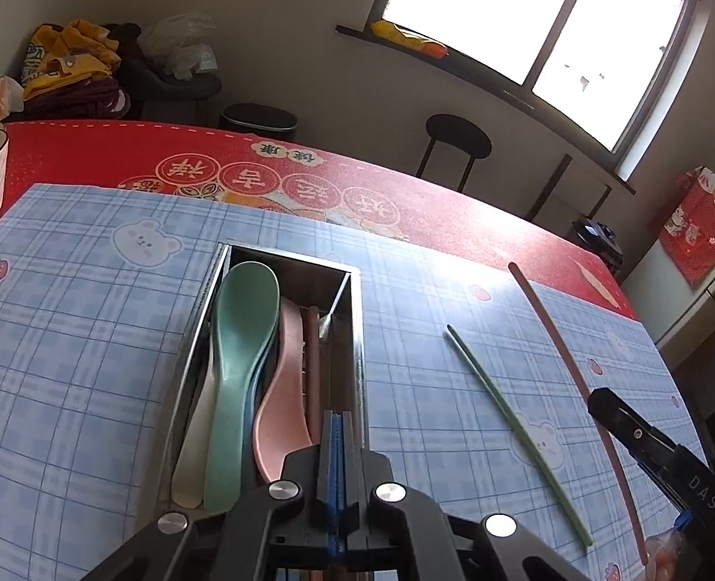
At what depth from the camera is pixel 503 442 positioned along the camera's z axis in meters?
0.231

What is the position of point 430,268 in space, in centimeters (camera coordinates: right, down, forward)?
(7.5, -2.3, 36.1)

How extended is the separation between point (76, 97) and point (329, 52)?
0.771 m

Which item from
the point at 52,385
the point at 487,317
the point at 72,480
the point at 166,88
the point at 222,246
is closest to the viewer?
the point at 72,480

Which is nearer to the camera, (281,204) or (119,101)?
(281,204)

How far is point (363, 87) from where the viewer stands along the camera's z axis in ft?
3.424

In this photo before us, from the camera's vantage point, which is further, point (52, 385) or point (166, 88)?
point (166, 88)

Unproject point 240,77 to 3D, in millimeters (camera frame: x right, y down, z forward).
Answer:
(-357, -693, 956)

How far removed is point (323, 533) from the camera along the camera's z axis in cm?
6.4

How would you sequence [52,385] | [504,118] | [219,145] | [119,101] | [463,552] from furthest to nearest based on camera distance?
1. [504,118]
2. [119,101]
3. [219,145]
4. [52,385]
5. [463,552]

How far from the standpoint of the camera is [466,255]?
16.31 inches

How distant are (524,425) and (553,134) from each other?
1385 millimetres

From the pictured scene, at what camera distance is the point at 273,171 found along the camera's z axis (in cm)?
40.3

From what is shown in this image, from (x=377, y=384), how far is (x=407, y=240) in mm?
197

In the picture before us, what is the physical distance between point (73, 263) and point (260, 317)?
16.3 cm

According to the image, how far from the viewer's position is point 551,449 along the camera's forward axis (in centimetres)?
24.1

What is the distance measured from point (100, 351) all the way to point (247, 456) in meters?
0.116

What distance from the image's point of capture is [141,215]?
270mm

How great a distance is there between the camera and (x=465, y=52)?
1096 millimetres

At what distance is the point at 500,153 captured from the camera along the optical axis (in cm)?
124.9

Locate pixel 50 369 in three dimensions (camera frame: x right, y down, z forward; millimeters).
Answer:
(-180, 41, 148)

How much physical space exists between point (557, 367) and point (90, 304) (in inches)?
16.32

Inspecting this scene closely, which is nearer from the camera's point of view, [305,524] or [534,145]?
[305,524]
